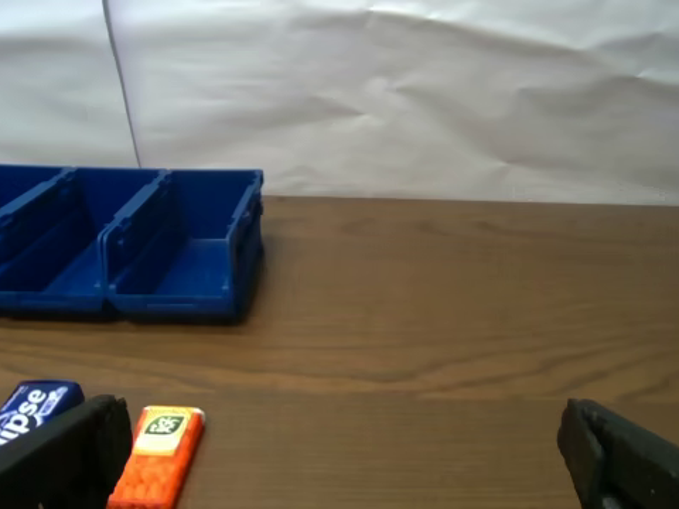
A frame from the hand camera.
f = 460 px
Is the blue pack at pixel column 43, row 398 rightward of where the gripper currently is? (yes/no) no
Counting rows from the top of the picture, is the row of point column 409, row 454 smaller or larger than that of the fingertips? larger
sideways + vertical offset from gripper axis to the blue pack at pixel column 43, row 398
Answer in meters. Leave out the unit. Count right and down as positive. (-0.193, 0.138)
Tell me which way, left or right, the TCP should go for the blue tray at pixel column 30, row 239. left
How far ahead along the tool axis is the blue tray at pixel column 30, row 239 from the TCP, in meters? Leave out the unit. 0.282
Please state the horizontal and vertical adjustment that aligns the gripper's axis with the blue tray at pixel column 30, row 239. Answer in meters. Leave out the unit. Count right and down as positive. (-0.284, 0.101)
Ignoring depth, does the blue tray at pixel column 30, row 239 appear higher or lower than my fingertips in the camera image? higher
